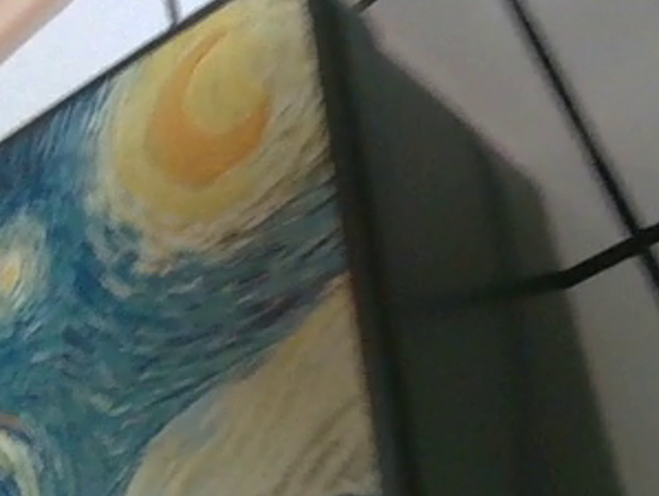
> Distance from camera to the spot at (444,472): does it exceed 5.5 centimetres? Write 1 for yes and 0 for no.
1
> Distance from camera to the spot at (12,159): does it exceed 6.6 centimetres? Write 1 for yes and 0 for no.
1
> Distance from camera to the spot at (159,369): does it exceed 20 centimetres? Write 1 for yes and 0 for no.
0
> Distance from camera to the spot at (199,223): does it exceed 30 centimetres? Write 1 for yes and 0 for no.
0
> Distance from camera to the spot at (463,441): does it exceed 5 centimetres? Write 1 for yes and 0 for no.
1
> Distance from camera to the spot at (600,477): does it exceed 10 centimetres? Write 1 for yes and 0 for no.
1
